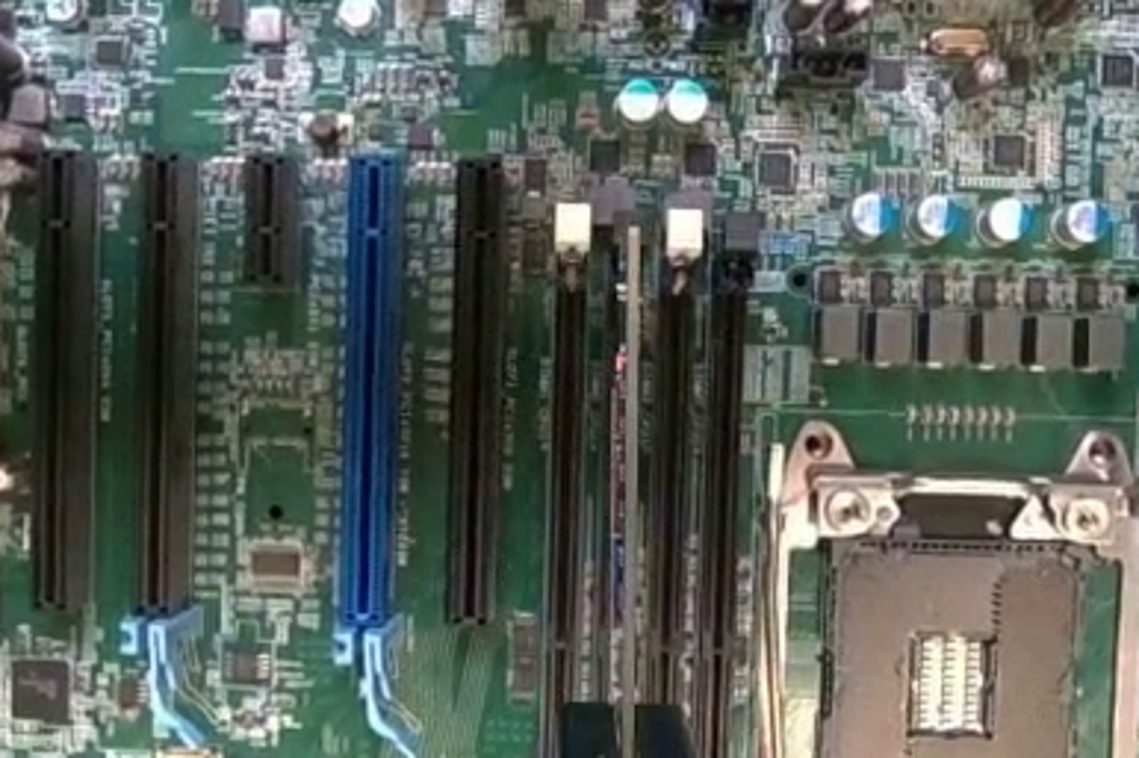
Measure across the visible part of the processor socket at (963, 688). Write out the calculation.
Physical size ~ 4.8 cm
Opposite edges: (829, 682), (1071, 694)
Apparent size = sqrt((1071 - 829)**2 + (694 - 682)**2) = 242 px
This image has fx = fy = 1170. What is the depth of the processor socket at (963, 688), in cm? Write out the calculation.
Depth = focal length * physical size / apparent size = 1170 * 4.8 / 242 = 23.2 cm
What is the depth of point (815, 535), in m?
0.23
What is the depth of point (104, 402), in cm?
23.2
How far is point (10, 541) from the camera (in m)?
0.23
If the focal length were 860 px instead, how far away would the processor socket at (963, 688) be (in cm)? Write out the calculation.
Depth = focal length * physical size / apparent size = 860 * 4.8 / 242 = 17.1 cm
